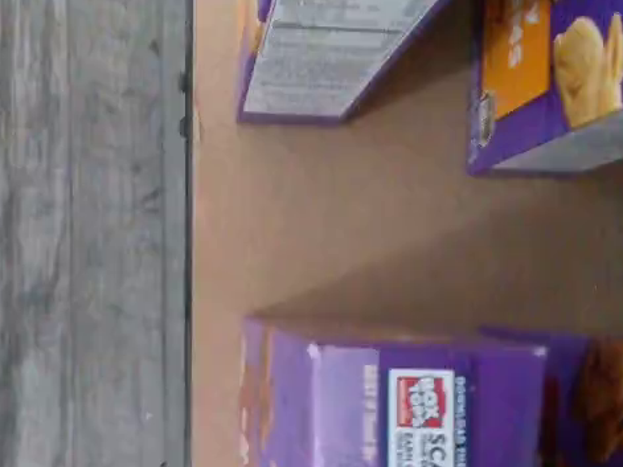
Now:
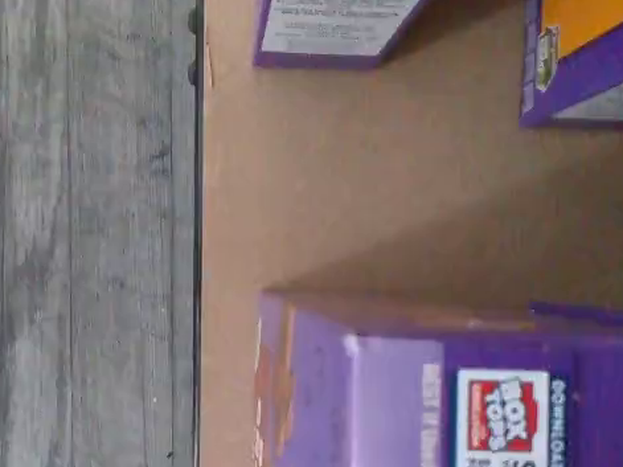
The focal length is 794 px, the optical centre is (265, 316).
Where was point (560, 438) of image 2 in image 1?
[462, 418]
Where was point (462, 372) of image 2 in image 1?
[392, 371]
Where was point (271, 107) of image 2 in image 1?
[253, 157]
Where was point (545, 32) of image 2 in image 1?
[485, 96]
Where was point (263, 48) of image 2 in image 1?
[246, 108]
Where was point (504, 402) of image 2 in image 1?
[422, 392]
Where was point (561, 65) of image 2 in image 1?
[497, 125]
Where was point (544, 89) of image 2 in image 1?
[484, 144]
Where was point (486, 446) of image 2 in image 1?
[409, 424]
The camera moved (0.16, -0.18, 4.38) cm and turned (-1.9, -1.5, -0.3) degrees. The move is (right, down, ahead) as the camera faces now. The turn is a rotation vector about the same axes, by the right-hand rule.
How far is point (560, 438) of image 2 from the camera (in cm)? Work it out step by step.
Match in image 1: (462, 418)
Lens distortion: small
Without the rotation = (462, 418) rotated by (1.9, 1.5, 0.3) degrees = (483, 393)
Parallax in x = 483 - 560 = -77 px
Pixels from centre = 483 - 265 = 218 px
Depth = (focal length * move right - pixels from centre * move ahead) / parallax = (794 * 0.16 - 218 * 4.38) / (-77) = (127.04 - 954.84) / (-77) = -827.8 / (-77) = 10.8 cm
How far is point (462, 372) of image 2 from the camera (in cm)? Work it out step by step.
Match in image 1: (392, 371)
Lens distortion: small
Without the rotation = (392, 371) rotated by (1.9, 1.5, 0.3) degrees = (413, 346)
Parallax in x = 413 - 462 = -49 px
Pixels from centre = 413 - 265 = 148 px
Depth = (focal length * move right - pixels from centre * move ahead) / parallax = (794 * 0.16 - 148 * 4.38) / (-49) = (127.04 - 648.24) / (-49) = -521.2 / (-49) = 10.6 cm
